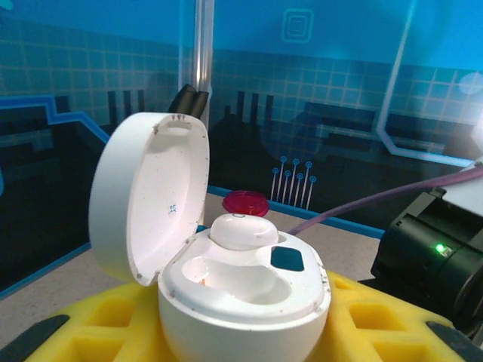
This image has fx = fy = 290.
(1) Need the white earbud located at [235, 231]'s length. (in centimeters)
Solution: 2.0
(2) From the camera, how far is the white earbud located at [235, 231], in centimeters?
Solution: 8.4
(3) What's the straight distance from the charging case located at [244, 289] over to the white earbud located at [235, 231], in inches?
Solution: 0.8
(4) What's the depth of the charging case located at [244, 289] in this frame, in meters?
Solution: 0.068
